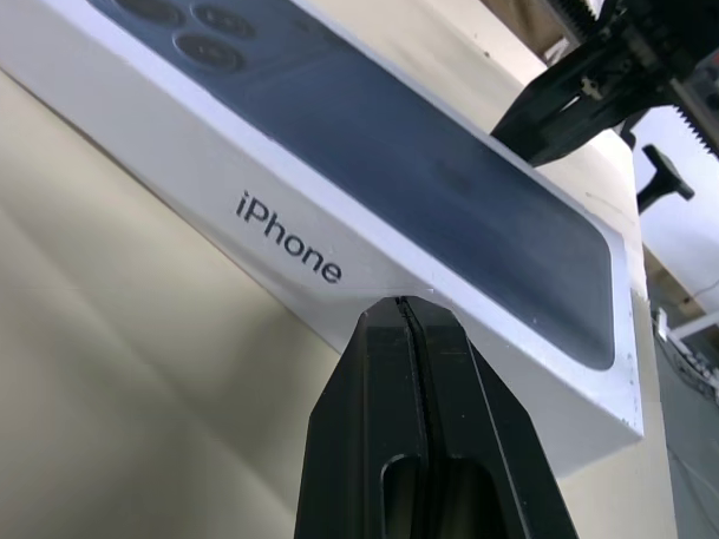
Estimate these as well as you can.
Point (x=102, y=363) sits 91mm from the camera.
Looking through the camera, point (x=193, y=171) is about 109mm away.
Point (x=257, y=336) sits 115mm from the camera.
Point (x=615, y=418) and point (x=223, y=31) sit about 139mm from each other.
The camera sees point (x=223, y=31) at a depth of 128mm.
The straight-line distance between point (x=190, y=326) and point (x=257, y=336) is 16mm.
The z-distance from the camera to point (x=190, y=326) is 106mm.
In camera coordinates, point (x=615, y=418) has a depth of 101mm.
